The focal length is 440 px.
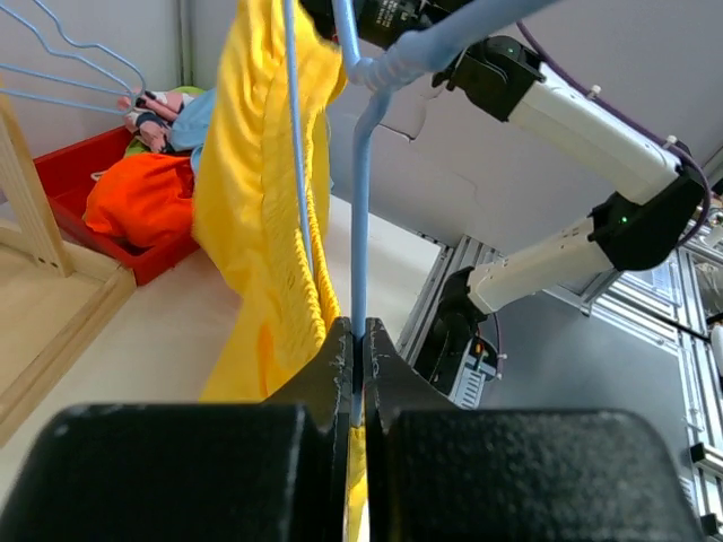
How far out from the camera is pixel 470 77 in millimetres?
469

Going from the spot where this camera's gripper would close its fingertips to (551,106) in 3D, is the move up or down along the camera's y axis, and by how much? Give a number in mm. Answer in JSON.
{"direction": "up", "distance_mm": 195}

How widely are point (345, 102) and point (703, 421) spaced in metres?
0.921

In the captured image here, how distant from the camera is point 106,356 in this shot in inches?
24.23

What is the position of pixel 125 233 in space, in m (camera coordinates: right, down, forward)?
(-0.374, -0.065, 0.684)

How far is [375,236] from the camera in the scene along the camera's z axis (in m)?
0.932

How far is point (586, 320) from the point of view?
2.997 ft

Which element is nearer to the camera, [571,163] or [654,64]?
[654,64]

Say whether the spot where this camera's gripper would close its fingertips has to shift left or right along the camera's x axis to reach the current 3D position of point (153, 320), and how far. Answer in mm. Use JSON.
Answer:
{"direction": "left", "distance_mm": 323}

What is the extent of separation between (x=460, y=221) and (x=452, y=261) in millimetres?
107

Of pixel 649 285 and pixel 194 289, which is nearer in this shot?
pixel 194 289

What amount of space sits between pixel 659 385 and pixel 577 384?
0.619 feet

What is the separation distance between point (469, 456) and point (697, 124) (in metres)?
0.867

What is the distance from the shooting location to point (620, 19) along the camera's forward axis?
645 mm

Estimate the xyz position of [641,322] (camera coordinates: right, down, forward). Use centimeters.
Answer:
(60.0, 10.4, 95.1)

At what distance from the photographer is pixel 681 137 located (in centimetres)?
70.3

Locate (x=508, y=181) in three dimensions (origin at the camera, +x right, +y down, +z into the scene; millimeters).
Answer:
(286, -186, 876)

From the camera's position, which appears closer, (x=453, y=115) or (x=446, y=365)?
(x=446, y=365)

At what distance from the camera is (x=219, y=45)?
3.098ft

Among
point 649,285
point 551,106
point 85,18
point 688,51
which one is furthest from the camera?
point 649,285

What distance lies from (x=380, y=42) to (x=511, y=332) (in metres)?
0.575

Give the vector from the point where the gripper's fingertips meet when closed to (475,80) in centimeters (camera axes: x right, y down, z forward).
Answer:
(11.9, -22.5, 32.0)

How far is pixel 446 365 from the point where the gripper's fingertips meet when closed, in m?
0.612

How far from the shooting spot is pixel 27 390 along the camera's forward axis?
20.77 inches

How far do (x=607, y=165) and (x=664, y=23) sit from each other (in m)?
0.318

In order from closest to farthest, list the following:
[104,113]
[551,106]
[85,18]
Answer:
[551,106], [85,18], [104,113]

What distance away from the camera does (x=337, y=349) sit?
0.111 m
